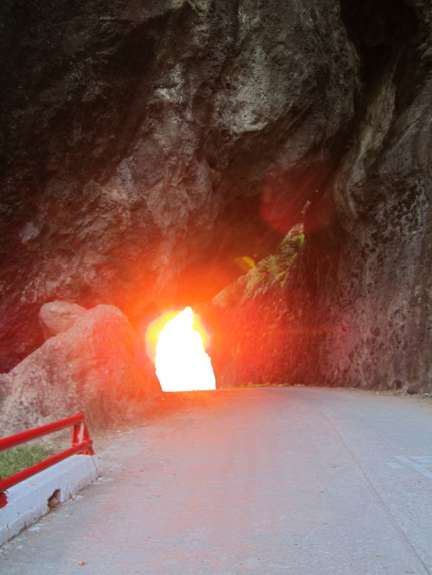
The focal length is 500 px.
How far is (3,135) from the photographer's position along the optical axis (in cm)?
1038

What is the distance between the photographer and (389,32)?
1688cm

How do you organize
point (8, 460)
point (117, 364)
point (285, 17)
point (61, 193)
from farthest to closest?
point (285, 17), point (61, 193), point (117, 364), point (8, 460)

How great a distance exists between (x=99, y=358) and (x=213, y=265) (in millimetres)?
10263

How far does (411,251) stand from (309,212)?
638cm

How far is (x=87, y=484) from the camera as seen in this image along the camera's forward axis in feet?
17.3

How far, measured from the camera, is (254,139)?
577 inches

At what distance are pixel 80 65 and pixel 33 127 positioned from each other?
178 centimetres

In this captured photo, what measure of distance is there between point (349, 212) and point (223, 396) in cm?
796

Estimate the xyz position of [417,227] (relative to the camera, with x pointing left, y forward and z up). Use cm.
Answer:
(-613, 1523, 183)

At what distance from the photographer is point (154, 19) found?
38.3 feet

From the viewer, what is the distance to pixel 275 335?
86.7 ft

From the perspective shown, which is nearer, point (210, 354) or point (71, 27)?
point (71, 27)

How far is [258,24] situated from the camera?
13.6 m

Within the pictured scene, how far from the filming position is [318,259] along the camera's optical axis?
22.2 meters

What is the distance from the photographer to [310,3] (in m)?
14.6

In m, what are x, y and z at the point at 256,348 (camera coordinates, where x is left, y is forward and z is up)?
(-2.35, 28.83, -3.54)

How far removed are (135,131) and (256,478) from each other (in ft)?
31.8

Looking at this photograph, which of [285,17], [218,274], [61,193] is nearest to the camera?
[61,193]

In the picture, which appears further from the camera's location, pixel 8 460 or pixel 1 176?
pixel 1 176

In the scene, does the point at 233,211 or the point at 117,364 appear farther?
the point at 233,211

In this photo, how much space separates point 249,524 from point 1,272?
9070 millimetres

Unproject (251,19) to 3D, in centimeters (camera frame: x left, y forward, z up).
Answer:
(-96, 1352, 724)
